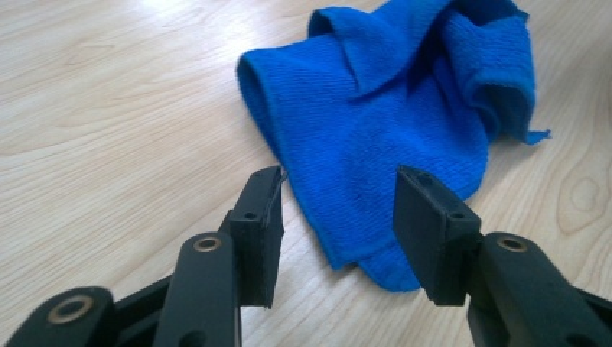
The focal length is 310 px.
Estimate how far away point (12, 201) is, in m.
0.148
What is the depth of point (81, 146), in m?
0.168
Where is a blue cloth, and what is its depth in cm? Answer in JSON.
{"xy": [401, 87], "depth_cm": 18.0}
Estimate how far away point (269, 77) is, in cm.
16.0
